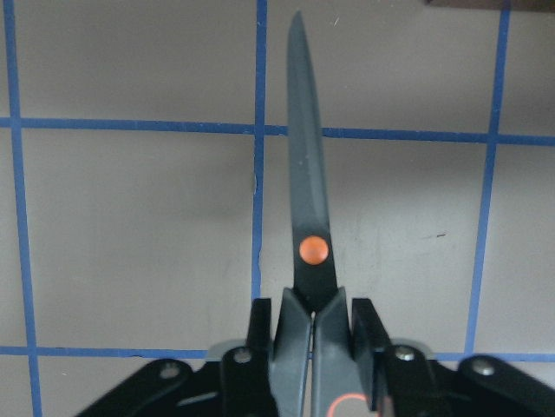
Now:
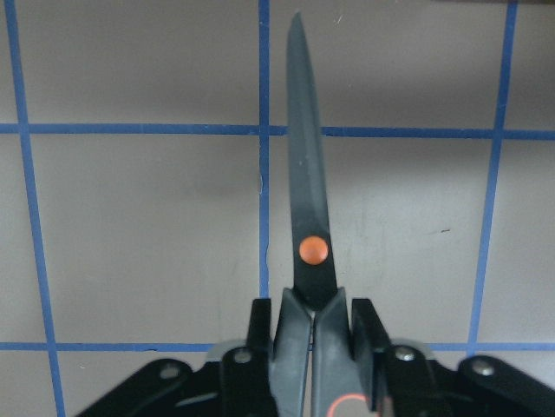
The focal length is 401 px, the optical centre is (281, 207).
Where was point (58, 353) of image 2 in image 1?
[39, 358]
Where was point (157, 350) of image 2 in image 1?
[143, 356]
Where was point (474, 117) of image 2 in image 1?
[469, 121]
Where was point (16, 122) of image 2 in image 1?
[8, 115]
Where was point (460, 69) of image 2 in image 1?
[455, 73]
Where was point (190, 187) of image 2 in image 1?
[183, 185]
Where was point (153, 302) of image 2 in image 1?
[141, 305]
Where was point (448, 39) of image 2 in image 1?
[443, 44]
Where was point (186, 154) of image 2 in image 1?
[180, 152]
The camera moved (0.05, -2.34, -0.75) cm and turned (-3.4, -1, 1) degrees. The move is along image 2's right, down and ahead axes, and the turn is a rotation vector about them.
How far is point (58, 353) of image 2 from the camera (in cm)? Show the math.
Match in image 1: (39, 358)
Lens distortion: small
Corrected for the turn = (39, 358) rotated by (3.4, 1, -1) degrees = (56, 334)
Disparity in y = 334 − 353 = -19 px
Pixels from centre = 334 − 207 = 127 px
Depth = (focal length × move down − pixels from centre × move ahead) ÷ disparity = (401 × (-2.34) − 127 × (-0.75)) ÷ (-19) = (-938.34 − (-95.25)) ÷ (-19) = -843.09 ÷ (-19) = 44.4 cm
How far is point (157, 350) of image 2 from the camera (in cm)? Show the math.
Match in image 1: (143, 356)
Lens distortion: small
Corrected for the turn = (143, 356) rotated by (3.4, 1, -1) degrees = (156, 331)
Disparity in y = 331 − 350 = -19 px
Pixels from centre = 331 − 207 = 124 px
Depth = (focal length × move down − pixels from centre × move ahead) ÷ disparity = (401 × (-2.34) − 124 × (-0.75)) ÷ (-19) = (-938.34 − (-93)) ÷ (-19) = -845.34 ÷ (-19) = 44.5 cm
